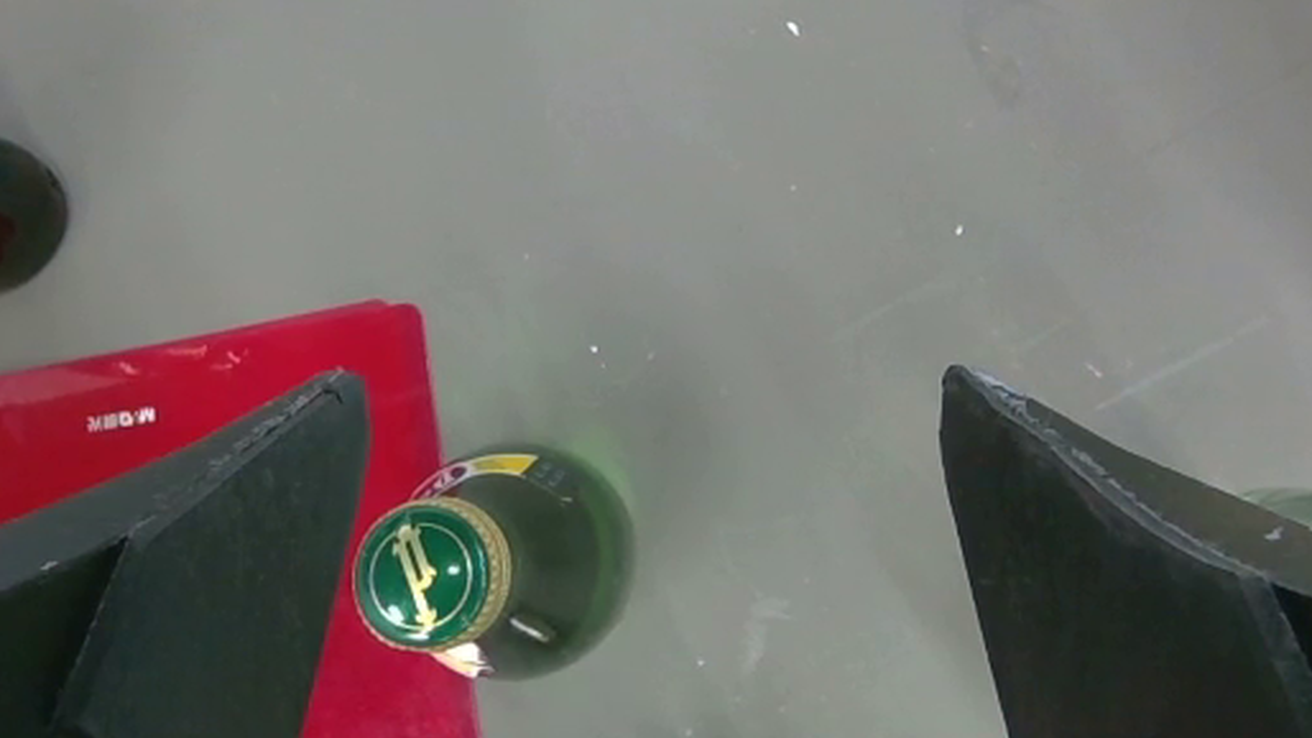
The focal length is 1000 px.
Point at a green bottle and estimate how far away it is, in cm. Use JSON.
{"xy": [496, 575], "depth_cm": 18.3}
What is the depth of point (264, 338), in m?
0.380
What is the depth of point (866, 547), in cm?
35.7
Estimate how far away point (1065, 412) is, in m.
0.367
